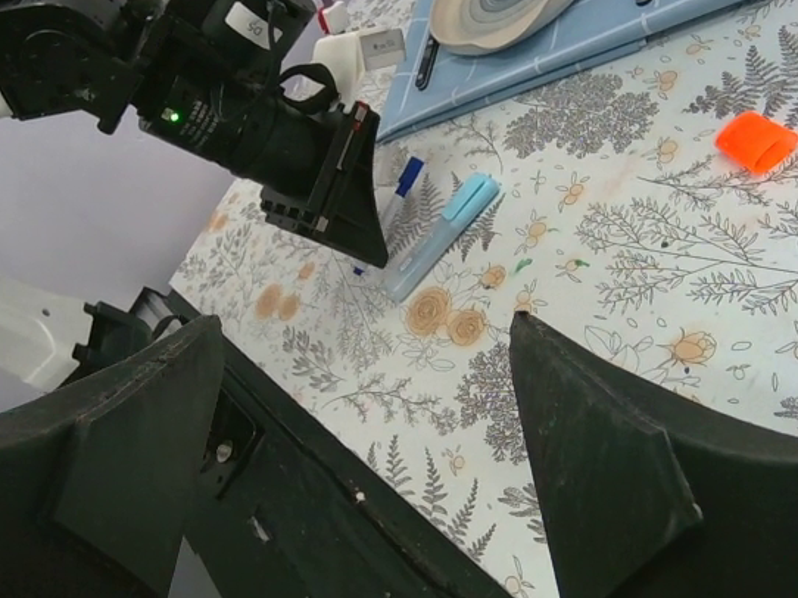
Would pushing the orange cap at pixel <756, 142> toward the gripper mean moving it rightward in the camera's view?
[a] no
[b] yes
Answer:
a
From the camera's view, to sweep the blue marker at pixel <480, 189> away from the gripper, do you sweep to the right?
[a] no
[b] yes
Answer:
b
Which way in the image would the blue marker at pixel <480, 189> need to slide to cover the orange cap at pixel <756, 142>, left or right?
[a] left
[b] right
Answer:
b
